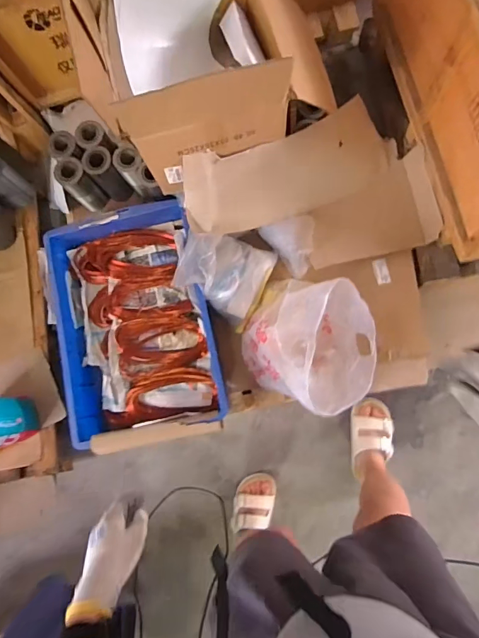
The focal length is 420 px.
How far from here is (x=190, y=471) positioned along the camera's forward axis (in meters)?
1.408

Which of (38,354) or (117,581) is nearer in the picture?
(117,581)

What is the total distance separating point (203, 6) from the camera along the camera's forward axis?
1013 millimetres

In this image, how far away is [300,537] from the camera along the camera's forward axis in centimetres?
130.9

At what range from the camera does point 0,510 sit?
1.461m

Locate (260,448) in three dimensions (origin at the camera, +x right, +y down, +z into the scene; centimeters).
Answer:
(7.2, 44.1, 141.5)

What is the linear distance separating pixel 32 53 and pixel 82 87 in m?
0.749

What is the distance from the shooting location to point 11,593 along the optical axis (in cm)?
143.2

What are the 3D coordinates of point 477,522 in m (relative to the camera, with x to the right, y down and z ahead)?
(0.749, 0.641, 1.308)

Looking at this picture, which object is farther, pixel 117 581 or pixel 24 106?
pixel 24 106

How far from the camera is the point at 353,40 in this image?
1542mm

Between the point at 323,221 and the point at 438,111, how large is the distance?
417mm

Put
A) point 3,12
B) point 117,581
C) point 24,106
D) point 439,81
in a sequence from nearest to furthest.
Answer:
point 117,581 → point 439,81 → point 3,12 → point 24,106

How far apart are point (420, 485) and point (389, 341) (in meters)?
0.530

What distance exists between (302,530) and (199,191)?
1.077m

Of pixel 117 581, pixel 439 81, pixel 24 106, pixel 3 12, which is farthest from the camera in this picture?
pixel 24 106

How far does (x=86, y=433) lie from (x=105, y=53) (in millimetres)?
997

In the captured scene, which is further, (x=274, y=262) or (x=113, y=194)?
(x=113, y=194)

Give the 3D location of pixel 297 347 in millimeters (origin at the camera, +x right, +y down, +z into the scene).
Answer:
(149, 72, 1061)

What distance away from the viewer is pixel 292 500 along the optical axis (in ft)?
4.406

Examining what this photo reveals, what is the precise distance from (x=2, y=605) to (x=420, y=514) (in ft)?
4.776

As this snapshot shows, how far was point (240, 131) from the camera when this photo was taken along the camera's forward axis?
3.292ft

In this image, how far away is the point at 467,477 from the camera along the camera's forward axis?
52.62 inches
